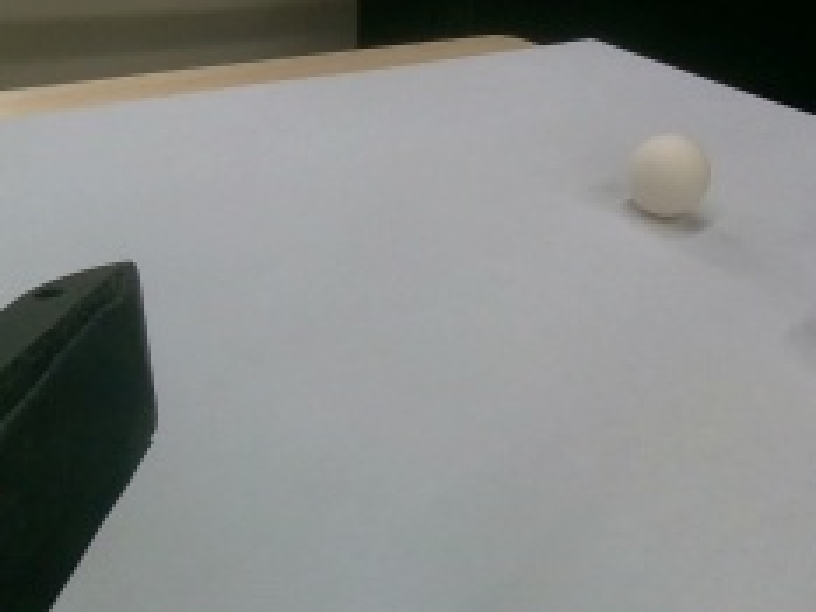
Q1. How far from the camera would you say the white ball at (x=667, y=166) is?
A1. 352 millimeters

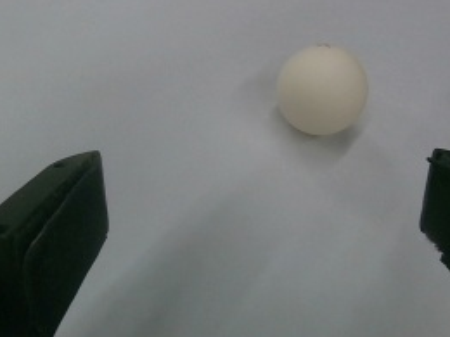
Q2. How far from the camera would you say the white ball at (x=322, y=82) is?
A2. 152 millimeters

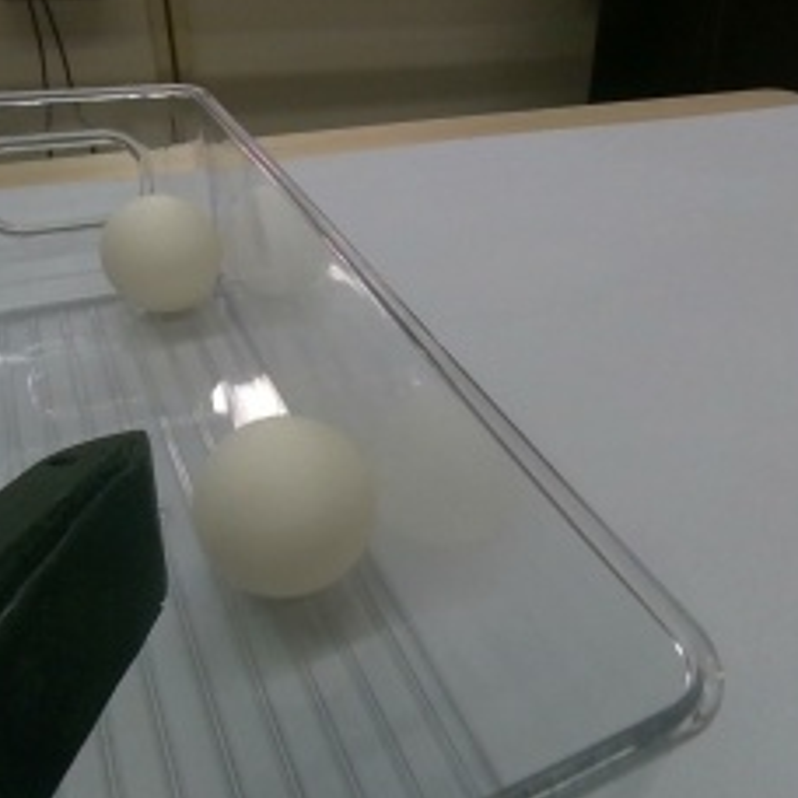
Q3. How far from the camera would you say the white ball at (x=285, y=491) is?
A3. 158 millimeters

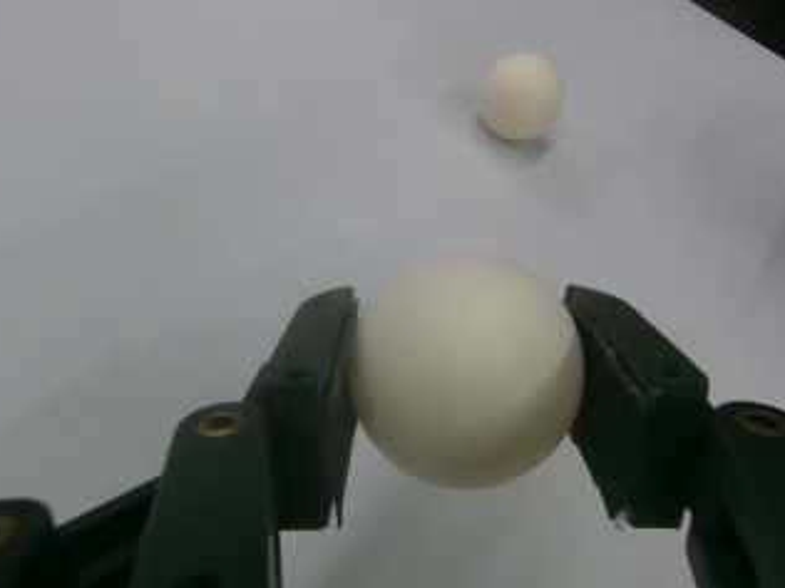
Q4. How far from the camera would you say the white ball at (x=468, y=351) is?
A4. 70 millimeters

